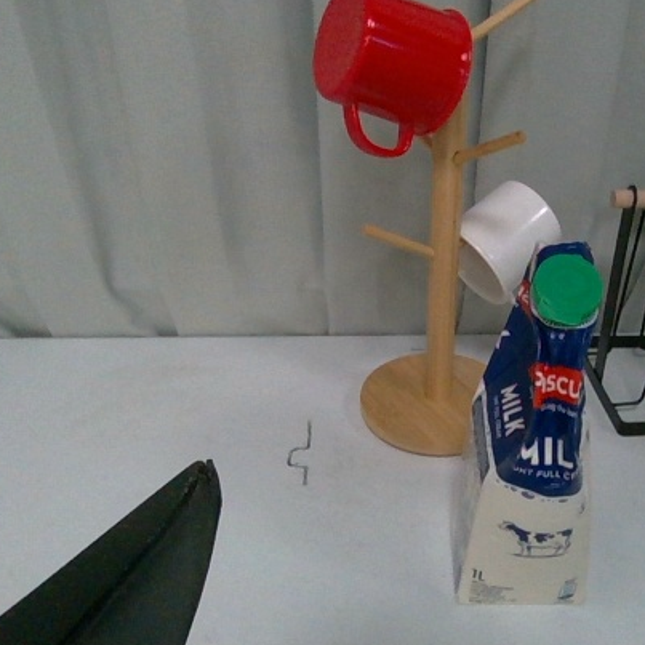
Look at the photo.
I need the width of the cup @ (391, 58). It's about 3.5 inches across.
